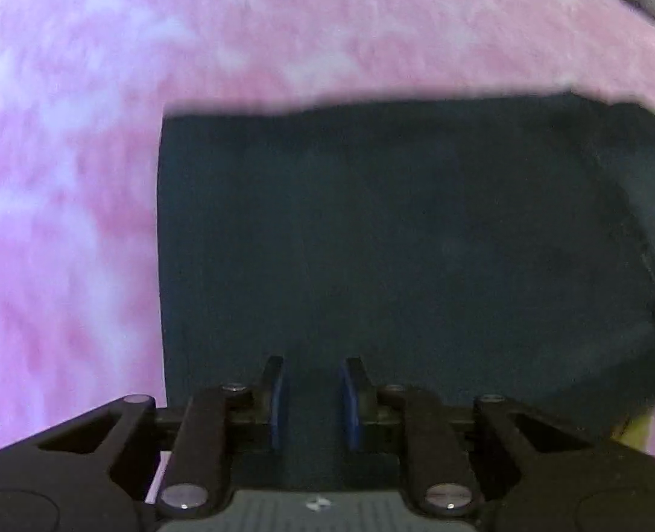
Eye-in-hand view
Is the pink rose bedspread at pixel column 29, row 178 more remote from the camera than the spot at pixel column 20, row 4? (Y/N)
N.
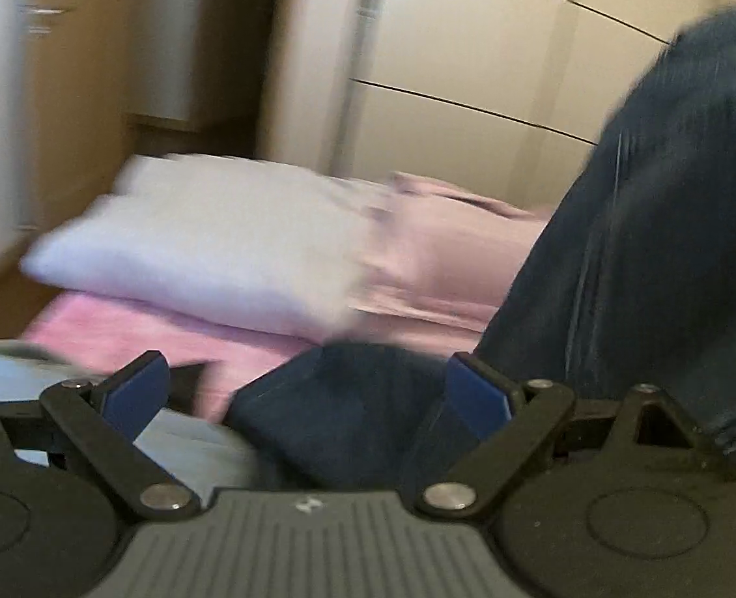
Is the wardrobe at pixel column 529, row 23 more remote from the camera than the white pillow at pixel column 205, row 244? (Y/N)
Y.
